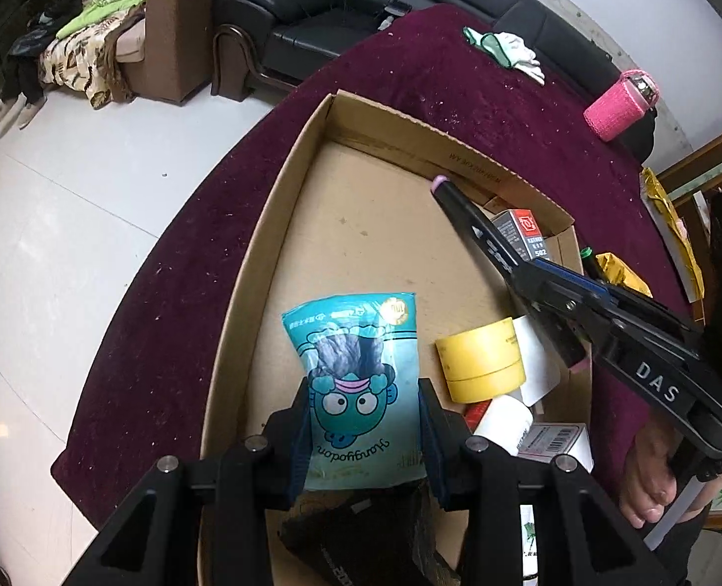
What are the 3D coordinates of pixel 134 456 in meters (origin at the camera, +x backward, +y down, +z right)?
(-0.099, 0.075, -0.108)

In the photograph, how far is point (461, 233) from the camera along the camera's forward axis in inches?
7.43

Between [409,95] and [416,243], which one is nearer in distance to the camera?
[416,243]

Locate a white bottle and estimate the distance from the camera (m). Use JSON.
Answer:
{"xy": [504, 424], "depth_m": 0.120}

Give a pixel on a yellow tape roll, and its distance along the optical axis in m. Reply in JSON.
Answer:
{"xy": [481, 360], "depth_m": 0.123}

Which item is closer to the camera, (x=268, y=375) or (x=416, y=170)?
(x=268, y=375)

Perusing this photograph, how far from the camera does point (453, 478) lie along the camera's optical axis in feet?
0.204

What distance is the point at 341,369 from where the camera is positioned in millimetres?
99

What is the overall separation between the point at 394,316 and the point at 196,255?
10.2cm

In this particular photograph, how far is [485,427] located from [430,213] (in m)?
0.128

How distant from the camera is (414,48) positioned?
254 millimetres

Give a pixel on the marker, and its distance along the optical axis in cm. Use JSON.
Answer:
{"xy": [474, 224], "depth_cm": 16.9}

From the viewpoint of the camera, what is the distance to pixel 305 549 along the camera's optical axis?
0.099 meters

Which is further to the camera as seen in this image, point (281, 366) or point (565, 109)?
point (565, 109)

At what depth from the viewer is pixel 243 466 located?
0.211 ft

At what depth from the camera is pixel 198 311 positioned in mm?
129

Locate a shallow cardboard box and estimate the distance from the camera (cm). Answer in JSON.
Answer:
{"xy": [271, 229], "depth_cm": 12.1}

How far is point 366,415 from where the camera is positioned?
9.7 centimetres

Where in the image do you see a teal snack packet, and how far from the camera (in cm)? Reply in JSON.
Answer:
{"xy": [358, 387], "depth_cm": 9.8}

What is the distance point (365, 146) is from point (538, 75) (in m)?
0.466

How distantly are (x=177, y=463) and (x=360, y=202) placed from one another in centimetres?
15.2

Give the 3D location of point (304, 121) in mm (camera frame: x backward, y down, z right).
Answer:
(-181, -117, -38)
